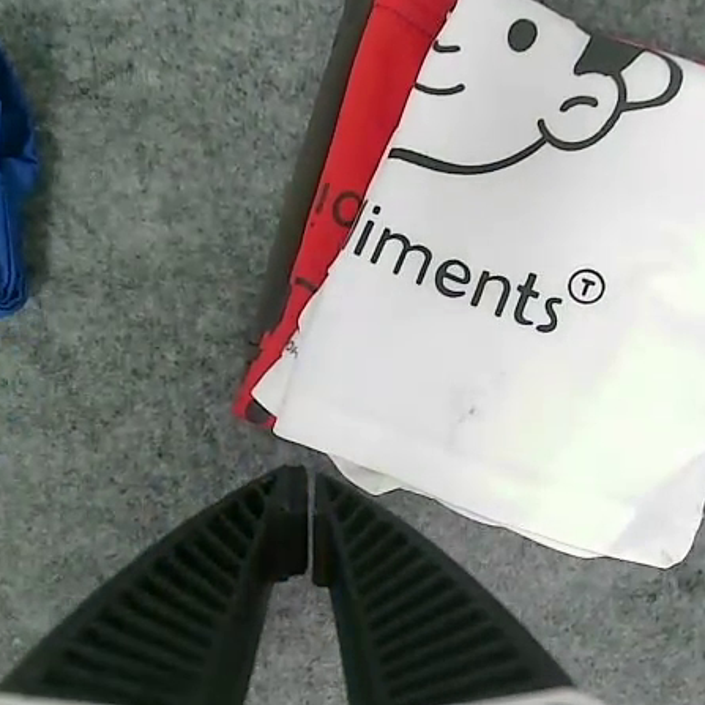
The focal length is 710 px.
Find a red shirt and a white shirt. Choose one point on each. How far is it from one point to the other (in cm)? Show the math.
Red shirt: pixel (361, 182), depth ≈ 24.7 cm
White shirt: pixel (581, 309), depth ≈ 23.6 cm
Difference in the image plane ≈ 8.6 cm
Depth difference = 24.7 − 23.6 = 1.1 cm
Distance = √(difference in the image plane² + depth difference²) = √(8.6² + 1.1²) = 8.7 cm
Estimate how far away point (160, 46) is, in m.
0.259
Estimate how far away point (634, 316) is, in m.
0.235
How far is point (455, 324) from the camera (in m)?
0.236
